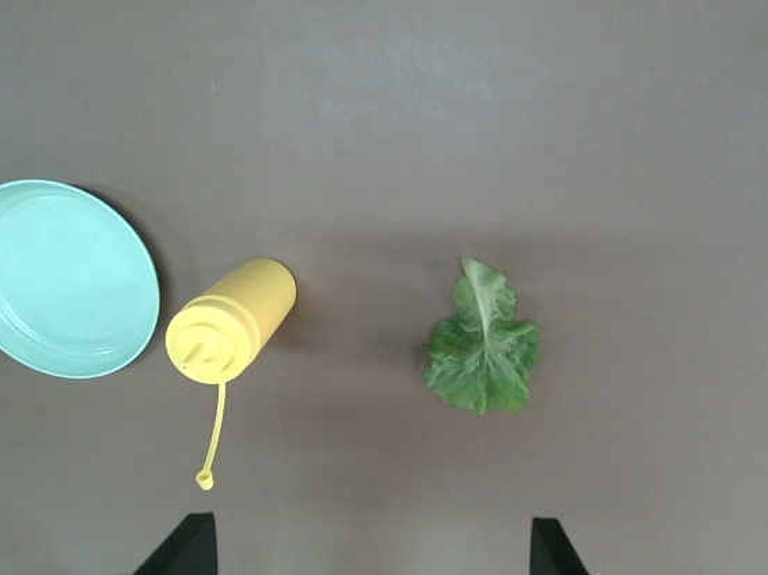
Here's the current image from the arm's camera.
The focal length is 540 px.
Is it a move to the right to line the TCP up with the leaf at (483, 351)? yep
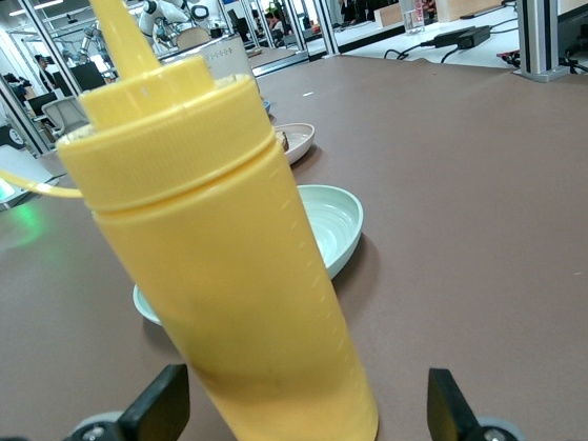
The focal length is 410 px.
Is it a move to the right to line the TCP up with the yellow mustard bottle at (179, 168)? nope
